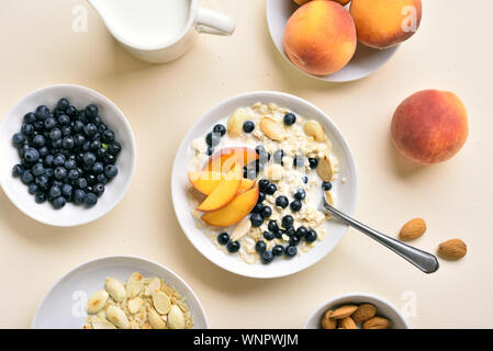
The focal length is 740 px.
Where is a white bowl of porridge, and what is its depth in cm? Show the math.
Position in the image: (264, 183)
Edge pixels: (235, 271), (292, 95)
Size in pixels = √((292 - 235)² + (271 - 95)²) = 185 px
Physical size ≈ 17.2 cm
Distance = focal length × physical size / size in pixels = 740 × 17.2 / 185 = 68.8 cm
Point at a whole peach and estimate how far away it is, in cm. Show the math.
Position in the image: (429, 126)
Edge pixels: (395, 147), (463, 106)
Size in pixels = √((463 - 395)² + (147 - 106)²) = 79 px
Physical size ≈ 7.2 cm
Distance = focal length × physical size / size in pixels = 740 × 7.2 / 79 = 67.4 cm
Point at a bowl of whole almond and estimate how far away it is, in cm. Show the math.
Position in the image: (356, 314)
Edge pixels: (310, 315), (401, 314)
Size in pixels = √((401 - 310)² + (315 - 314)²) = 91 px
Physical size ≈ 8.5 cm
Distance = focal length × physical size / size in pixels = 740 × 8.5 / 91 = 69.1 cm
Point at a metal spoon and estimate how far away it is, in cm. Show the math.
Position in the image: (389, 241)
Edge pixels: (324, 206), (437, 269)
Size in pixels = √((437 - 324)² + (269 - 206)²) = 129 px
Physical size ≈ 11.4 cm
Distance = focal length × physical size / size in pixels = 740 × 11.4 / 129 = 65.4 cm
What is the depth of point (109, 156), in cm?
67.5
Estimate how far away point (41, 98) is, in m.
0.670
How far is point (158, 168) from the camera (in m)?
0.706
